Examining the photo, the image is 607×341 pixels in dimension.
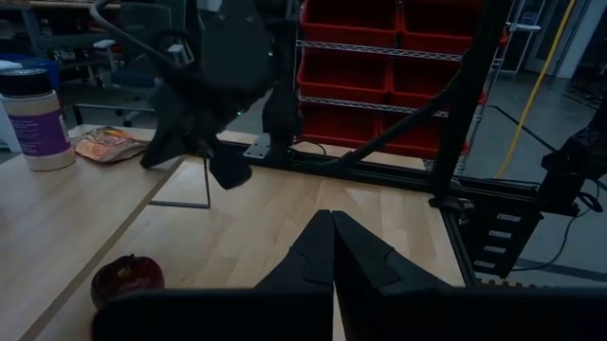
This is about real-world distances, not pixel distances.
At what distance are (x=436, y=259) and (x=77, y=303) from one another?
52.8cm

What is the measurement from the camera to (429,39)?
1.644 metres

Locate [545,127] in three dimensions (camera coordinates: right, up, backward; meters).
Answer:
(2.685, 0.523, -3.394)

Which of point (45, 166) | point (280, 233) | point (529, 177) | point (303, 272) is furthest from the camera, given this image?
point (529, 177)

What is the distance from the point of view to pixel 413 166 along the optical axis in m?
0.780

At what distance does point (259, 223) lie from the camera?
21.89 inches

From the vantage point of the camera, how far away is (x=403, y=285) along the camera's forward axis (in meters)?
0.059

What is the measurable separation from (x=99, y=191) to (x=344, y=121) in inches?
66.17

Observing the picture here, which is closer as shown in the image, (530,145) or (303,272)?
(303,272)

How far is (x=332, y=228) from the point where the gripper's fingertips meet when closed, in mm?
21

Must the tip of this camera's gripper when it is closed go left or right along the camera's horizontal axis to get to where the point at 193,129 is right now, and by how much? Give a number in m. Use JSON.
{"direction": "left", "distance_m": 0.124}

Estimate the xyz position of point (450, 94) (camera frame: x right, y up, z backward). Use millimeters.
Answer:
(266, 146, -559)

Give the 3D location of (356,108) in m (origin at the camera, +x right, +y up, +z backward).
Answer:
(0.312, 0.406, -1.899)

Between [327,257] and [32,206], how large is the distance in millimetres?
372

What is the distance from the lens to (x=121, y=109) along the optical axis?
3031 mm

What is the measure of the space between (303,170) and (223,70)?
1.506 ft

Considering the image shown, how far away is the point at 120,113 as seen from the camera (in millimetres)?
3117

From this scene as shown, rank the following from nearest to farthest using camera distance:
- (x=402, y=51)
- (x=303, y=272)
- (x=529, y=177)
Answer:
(x=303, y=272) < (x=402, y=51) < (x=529, y=177)

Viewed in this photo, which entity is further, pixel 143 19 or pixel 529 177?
pixel 143 19

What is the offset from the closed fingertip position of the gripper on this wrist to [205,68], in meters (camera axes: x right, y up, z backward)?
(-0.101, 0.115, -0.168)

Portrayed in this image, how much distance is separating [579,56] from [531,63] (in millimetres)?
613

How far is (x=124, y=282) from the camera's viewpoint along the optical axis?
326 millimetres

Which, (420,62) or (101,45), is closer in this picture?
(420,62)

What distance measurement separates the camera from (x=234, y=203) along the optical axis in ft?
1.980

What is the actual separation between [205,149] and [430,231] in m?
0.442

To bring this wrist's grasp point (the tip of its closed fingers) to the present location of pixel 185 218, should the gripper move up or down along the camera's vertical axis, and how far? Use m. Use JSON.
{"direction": "down", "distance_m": 0.060}

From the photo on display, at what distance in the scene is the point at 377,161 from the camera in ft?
2.572
